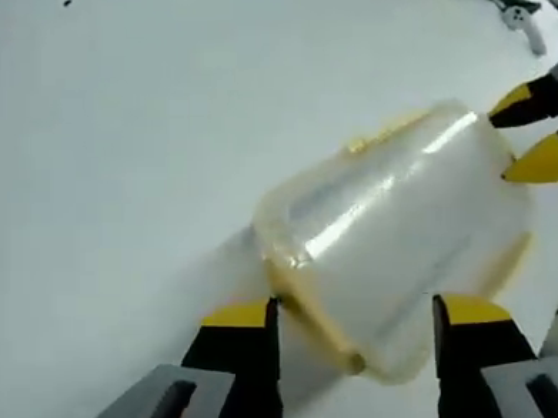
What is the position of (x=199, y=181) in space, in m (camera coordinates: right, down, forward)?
(-0.054, -0.016, 0.196)

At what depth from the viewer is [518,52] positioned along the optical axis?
15.08 inches

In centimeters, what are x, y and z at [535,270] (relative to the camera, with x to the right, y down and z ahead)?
(25.6, 7.9, 22.7)

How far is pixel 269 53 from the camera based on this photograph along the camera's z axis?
24.3 cm

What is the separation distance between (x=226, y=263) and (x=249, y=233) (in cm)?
2.5

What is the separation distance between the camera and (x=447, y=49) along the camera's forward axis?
1.020 ft

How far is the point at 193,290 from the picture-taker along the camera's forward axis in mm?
175

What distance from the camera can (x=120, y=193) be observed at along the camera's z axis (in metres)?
0.18

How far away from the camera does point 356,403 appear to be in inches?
6.61

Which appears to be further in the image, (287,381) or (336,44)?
(336,44)

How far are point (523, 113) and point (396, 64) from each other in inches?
6.12

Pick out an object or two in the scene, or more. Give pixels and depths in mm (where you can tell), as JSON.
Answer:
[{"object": "clear plastic food container", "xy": [393, 236]}, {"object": "white table", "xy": [107, 100], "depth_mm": 198}]

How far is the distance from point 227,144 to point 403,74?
19.8 cm

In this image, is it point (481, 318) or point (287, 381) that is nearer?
point (481, 318)

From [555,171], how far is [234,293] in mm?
204

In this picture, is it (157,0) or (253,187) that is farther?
(157,0)

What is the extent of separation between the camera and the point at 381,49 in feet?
0.91

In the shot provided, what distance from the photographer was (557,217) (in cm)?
25.9
